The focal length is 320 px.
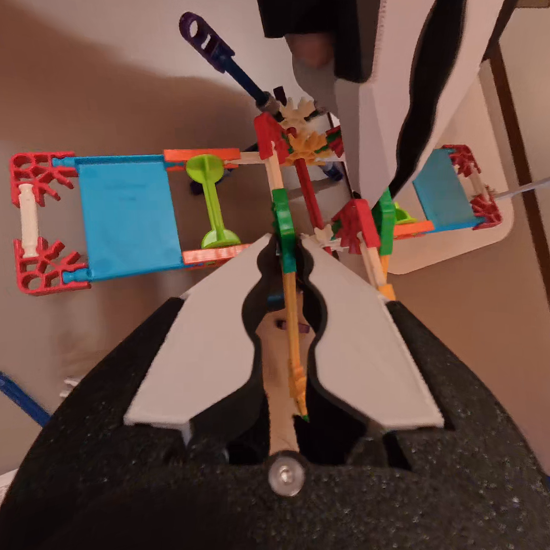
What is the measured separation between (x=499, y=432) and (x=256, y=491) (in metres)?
0.048

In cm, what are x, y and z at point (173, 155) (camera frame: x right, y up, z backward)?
(-4.7, 5.6, -15.1)

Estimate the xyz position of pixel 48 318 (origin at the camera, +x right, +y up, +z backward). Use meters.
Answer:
(-0.136, -0.026, -0.200)

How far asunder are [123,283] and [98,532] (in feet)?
0.598

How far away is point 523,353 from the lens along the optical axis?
299 millimetres

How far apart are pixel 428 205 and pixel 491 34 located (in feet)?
0.279

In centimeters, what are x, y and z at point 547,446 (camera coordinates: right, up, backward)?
(26.6, -16.6, -30.1)

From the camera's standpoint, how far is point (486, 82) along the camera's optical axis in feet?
0.995

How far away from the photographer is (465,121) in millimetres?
288

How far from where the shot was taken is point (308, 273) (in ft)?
0.387

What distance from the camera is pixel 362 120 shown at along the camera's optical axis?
109 mm

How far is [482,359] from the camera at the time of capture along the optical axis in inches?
11.25

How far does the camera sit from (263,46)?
0.798 ft

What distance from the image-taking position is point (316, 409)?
75mm

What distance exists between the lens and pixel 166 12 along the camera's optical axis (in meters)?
0.225

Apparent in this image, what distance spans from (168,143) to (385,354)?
0.208 m
